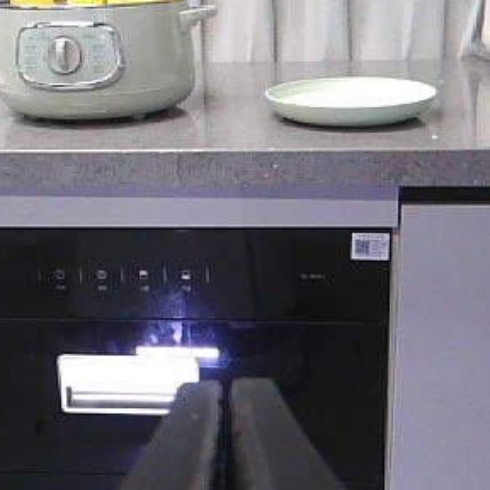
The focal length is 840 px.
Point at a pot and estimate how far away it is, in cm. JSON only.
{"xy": [82, 62], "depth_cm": 100.4}
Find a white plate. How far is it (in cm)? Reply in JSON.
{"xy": [354, 109], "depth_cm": 95.3}
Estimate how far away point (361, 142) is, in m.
0.90
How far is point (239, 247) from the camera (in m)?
0.93
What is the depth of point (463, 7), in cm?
146.6
